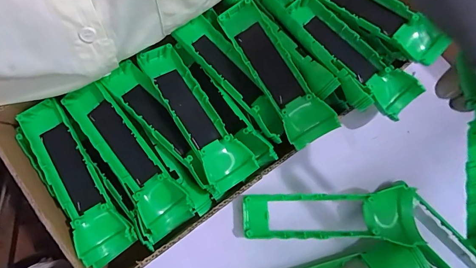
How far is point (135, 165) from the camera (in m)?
0.309
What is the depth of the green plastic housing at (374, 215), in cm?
31.9
